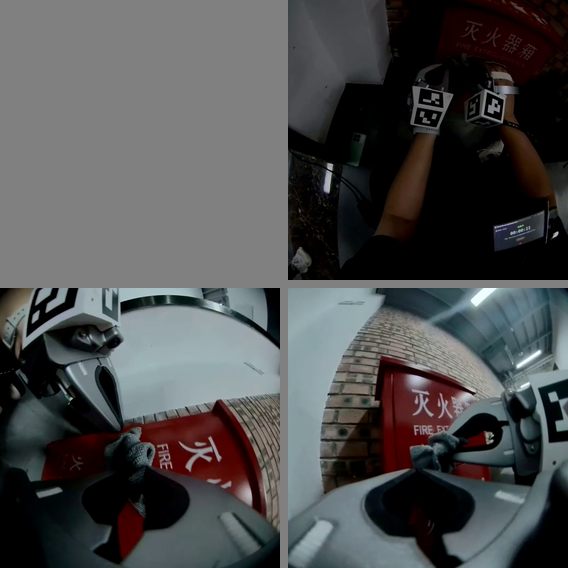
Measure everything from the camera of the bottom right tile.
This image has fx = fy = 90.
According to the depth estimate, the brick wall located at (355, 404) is 26 cm from the camera.
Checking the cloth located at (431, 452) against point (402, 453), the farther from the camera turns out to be point (402, 453).
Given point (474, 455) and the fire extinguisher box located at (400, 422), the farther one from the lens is the fire extinguisher box located at (400, 422).
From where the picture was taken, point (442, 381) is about 24 cm away.
